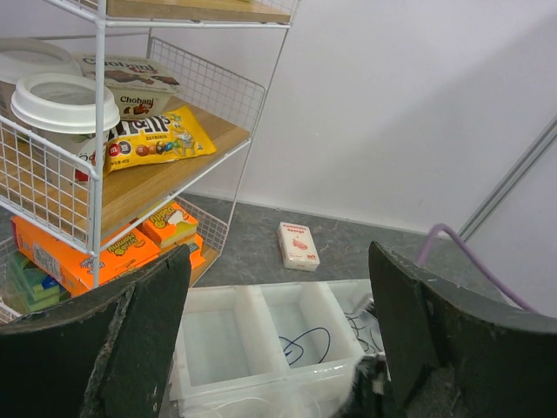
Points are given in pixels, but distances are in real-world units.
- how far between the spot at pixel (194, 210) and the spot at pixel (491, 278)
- 79.3 cm
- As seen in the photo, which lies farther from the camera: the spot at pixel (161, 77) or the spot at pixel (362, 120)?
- the spot at pixel (362, 120)
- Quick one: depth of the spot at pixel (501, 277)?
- 92.8 cm
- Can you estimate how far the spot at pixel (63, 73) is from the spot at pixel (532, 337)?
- 34.2 cm
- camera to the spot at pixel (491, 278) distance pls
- 91.1 cm
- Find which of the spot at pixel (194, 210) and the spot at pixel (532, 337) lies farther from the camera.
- the spot at pixel (194, 210)
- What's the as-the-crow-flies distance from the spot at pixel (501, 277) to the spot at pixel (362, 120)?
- 59.7 cm
